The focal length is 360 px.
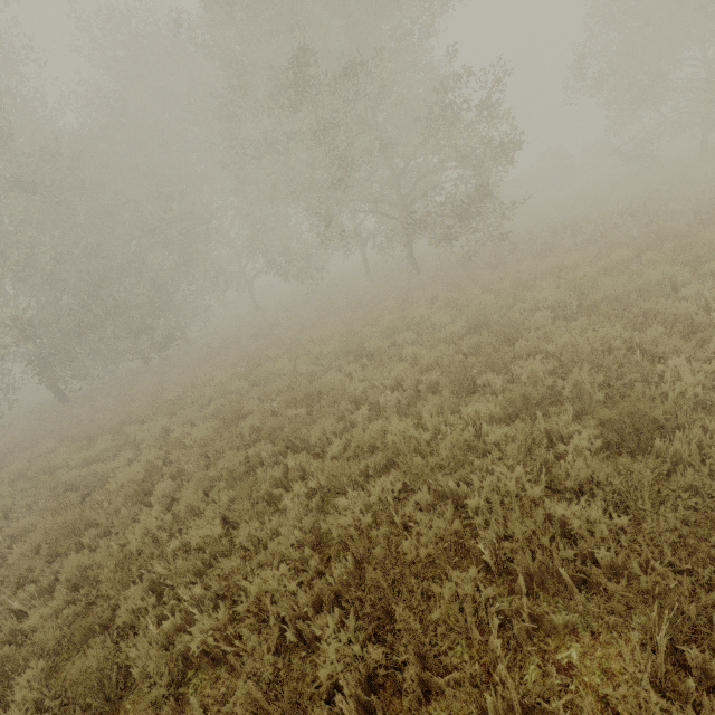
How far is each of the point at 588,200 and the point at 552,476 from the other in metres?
19.1

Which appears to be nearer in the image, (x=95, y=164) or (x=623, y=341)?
(x=623, y=341)

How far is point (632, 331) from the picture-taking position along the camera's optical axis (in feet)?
18.5

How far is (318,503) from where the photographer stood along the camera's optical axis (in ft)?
15.8

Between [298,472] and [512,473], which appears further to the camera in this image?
[298,472]

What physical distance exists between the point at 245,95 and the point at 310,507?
14875 mm

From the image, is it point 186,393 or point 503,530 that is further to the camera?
point 186,393

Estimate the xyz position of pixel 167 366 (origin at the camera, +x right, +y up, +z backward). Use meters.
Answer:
(-9.66, -0.48, -18.12)

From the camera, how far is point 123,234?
689 inches

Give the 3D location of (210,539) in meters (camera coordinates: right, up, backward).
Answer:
(-1.89, -2.34, -4.61)

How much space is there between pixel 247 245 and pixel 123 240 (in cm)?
682

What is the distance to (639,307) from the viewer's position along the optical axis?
5824mm

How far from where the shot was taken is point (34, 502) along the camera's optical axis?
8570 mm

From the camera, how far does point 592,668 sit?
2.41 metres

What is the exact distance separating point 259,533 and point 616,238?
11.5 meters

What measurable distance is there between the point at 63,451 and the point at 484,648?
11.8m

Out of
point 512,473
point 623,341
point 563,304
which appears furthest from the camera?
point 563,304

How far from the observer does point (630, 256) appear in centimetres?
869

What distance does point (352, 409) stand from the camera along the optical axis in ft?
22.4

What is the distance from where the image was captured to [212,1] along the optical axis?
12.1m

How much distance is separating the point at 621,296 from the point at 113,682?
28.7 ft

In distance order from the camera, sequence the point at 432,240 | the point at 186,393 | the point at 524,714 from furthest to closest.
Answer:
the point at 432,240
the point at 186,393
the point at 524,714

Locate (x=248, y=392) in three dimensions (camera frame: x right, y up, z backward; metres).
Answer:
(-3.00, -0.97, -9.84)
